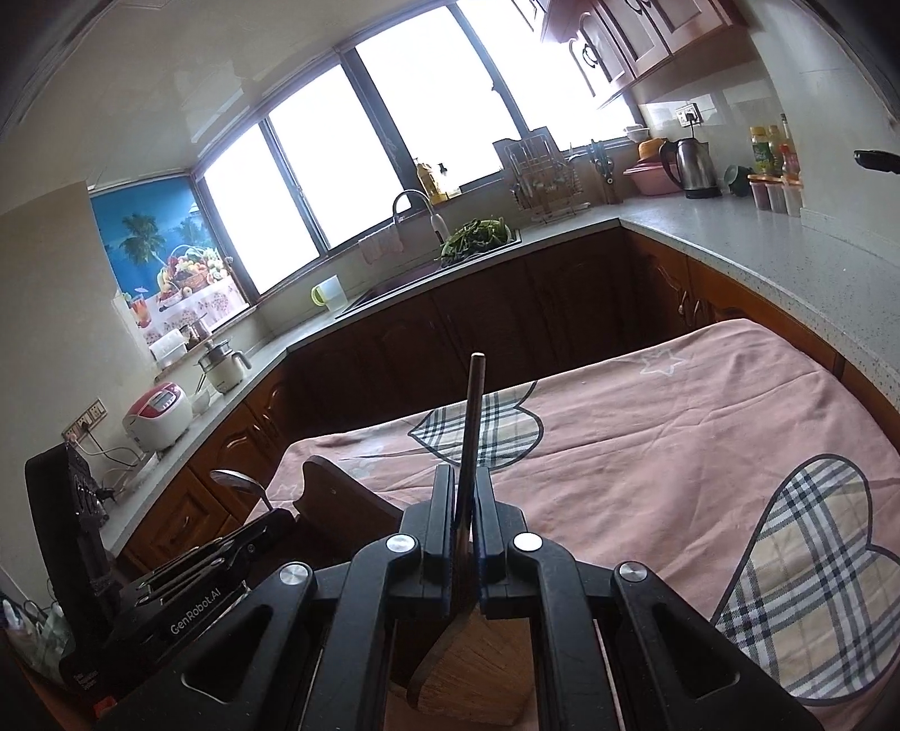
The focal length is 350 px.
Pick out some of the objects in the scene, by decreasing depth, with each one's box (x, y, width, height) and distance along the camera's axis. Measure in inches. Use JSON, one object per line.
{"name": "pink patterned tablecloth", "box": [142, 276, 107, 69], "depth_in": 71.3}
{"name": "silver faucet", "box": [392, 189, 57, 57], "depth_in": 57.3}
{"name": "green leafy vegetable", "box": [440, 218, 70, 48], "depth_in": 50.3}
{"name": "metal dish rack", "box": [494, 128, 96, 94], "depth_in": 49.0}
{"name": "pink plastic basin", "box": [623, 162, 58, 34], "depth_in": 42.9}
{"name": "stainless steel electric kettle", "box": [659, 138, 62, 61], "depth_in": 32.0}
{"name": "metal ladle", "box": [210, 469, 64, 43], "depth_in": 6.8}

